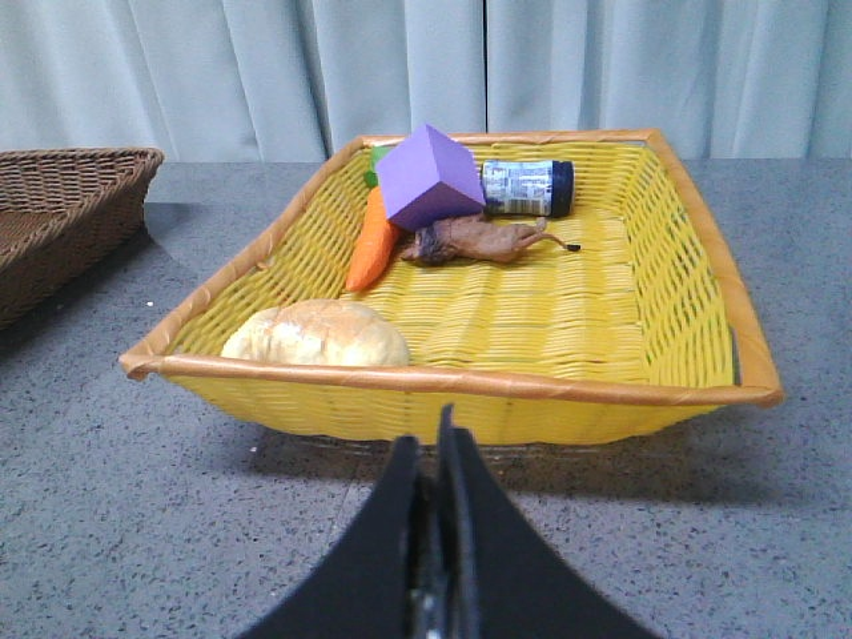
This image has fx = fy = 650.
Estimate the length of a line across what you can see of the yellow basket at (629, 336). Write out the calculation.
Actual span ~ 29.4 cm
Opposite edges: (188, 297), (743, 283)
Span in the image = sqrt((743 - 188)**2 + (297 - 283)**2) = 555 px
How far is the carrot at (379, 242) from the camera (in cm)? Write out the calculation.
Actual span ~ 2.8 cm
Opposite edges: (358, 237), (393, 246)
Span in the image = sqrt((393 - 358)**2 + (246 - 237)**2) = 36 px
Depth = focal length * actual span / span in the image = 650 * 2.8 / 36 = 50.6 cm
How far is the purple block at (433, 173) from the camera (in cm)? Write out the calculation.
Actual span ~ 7.9 cm
Opposite edges: (382, 188), (474, 162)
Span in the image = sqrt((474 - 382)**2 + (188 - 162)**2) = 96 px
Depth = focal length * actual span / span in the image = 650 * 7.9 / 96 = 53.5 cm
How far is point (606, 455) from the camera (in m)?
0.339
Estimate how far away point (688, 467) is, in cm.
32.9
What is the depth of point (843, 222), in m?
0.551
